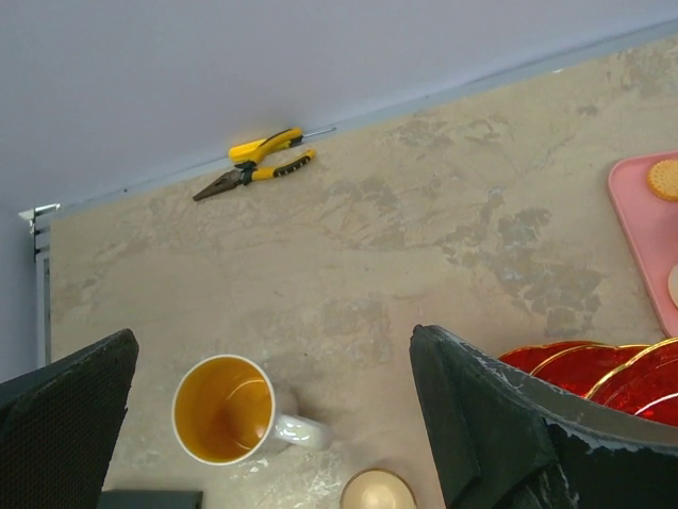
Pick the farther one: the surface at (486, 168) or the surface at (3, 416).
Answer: the surface at (486, 168)
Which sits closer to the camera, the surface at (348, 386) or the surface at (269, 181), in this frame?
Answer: the surface at (348, 386)
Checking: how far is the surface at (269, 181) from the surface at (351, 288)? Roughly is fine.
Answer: ~18 cm
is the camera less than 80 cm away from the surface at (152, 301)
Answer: yes
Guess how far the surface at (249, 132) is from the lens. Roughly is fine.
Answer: ~59 cm
